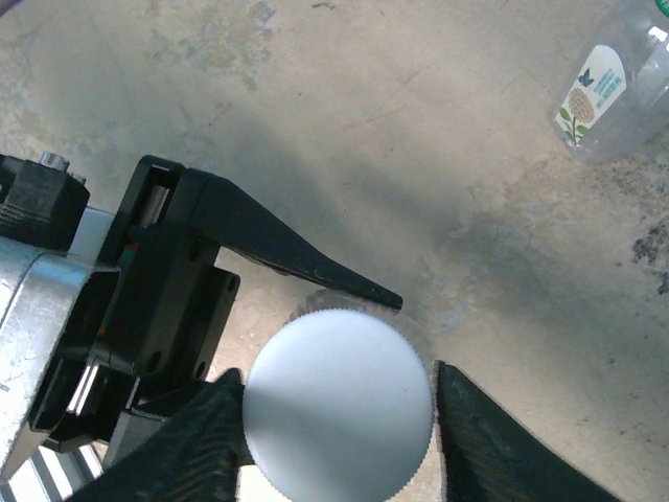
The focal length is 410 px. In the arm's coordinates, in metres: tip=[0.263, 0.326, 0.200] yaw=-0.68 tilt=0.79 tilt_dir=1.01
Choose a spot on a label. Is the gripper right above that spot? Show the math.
Label: at (600, 84)
Spot straight below the gripper: (340, 388)
Offset right in the picture ≈ 0.140 m
Offset up in the picture ≈ 0.165 m
Picture right, in the arm's axes = (cos(yaw), sin(yaw)) = (cos(-0.68), sin(-0.68)) = (0.778, -0.629)
Picture up, in the arm's axes = (-sin(yaw), cos(yaw)) = (0.629, 0.778)
Move = offset right * picture right + offset up * picture up = 0.140 * (0.778, -0.629) + 0.165 * (0.629, 0.778) = (0.213, 0.040) m
Goal = tip + move = (0.263, 0.326) + (0.213, 0.040) = (0.476, 0.366) m
Length of the move = sqrt(0.213^2 + 0.040^2) = 0.217 m
Lined up (within 0.02 m)? 0.217 >= 0.02, so no
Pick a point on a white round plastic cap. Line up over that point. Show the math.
White round plastic cap: at (338, 394)
Spot straight below the gripper: (340, 388)
Offset right in the picture ≈ 0.001 m
Offset up in the picture ≈ -0.001 m
Picture right, in the arm's axes = (cos(yaw), sin(yaw)) = (cos(-0.68), sin(-0.68)) = (0.778, -0.629)
Picture up, in the arm's axes = (-sin(yaw), cos(yaw)) = (0.629, 0.778)
Move = offset right * picture right + offset up * picture up = 0.001 * (0.778, -0.629) + (-0.001) * (0.629, 0.778) = (0.000, -0.001) m
Goal = tip + move = (0.263, 0.326) + (0.000, -0.001) = (0.263, 0.325) m
Length of the move = sqrt(0.000^2 + (-0.001)^2) = 0.001 m
Already lined up (within 0.02 m)? 0.001 < 0.02, so yes
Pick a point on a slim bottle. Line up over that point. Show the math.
Slim bottle: at (612, 107)
Spot straight below the gripper: (340, 388)
Offset right in the picture ≈ 0.148 m
Offset up in the picture ≈ 0.153 m
Picture right, in the arm's axes = (cos(yaw), sin(yaw)) = (cos(-0.68), sin(-0.68)) = (0.778, -0.629)
Picture up, in the arm's axes = (-sin(yaw), cos(yaw)) = (0.629, 0.778)
Move = offset right * picture right + offset up * picture up = 0.148 * (0.778, -0.629) + 0.153 * (0.629, 0.778) = (0.211, 0.026) m
Goal = tip + move = (0.263, 0.326) + (0.211, 0.026) = (0.474, 0.352) m
Length of the move = sqrt(0.211^2 + 0.026^2) = 0.213 m
Already lined up (within 0.02 m)? 0.213 >= 0.02, so no
